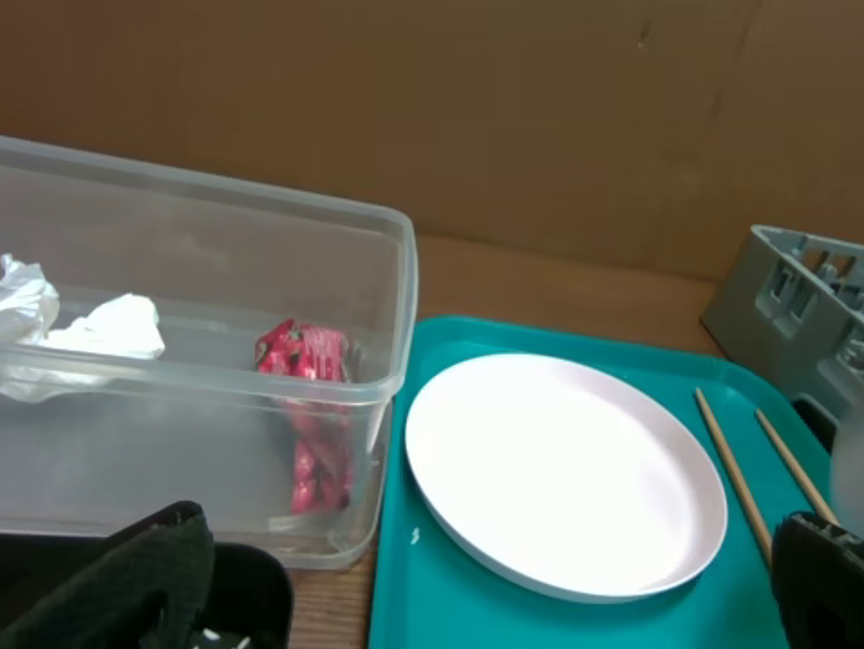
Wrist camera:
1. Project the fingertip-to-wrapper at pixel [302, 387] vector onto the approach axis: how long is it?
0.106 m.
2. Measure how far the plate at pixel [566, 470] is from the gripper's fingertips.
0.261 m.
